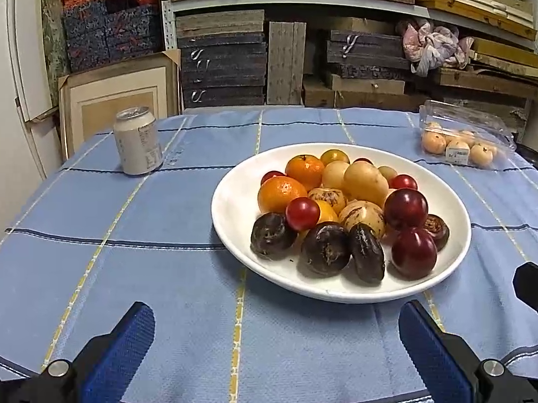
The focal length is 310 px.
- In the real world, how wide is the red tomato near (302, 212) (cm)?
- approx. 2.8cm
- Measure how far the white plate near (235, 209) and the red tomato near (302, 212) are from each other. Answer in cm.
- approx. 9.0cm
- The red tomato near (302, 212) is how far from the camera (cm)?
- approx. 23.6cm
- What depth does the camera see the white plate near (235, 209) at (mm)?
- approx. 303mm
